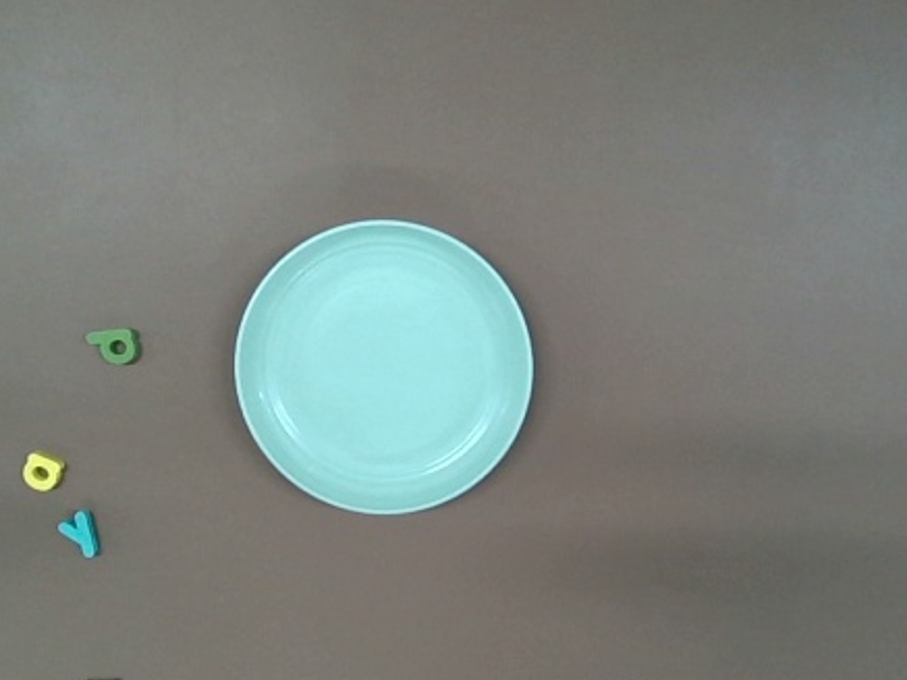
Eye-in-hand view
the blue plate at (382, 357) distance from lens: 55.7 centimeters
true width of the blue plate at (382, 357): 19.9 centimeters
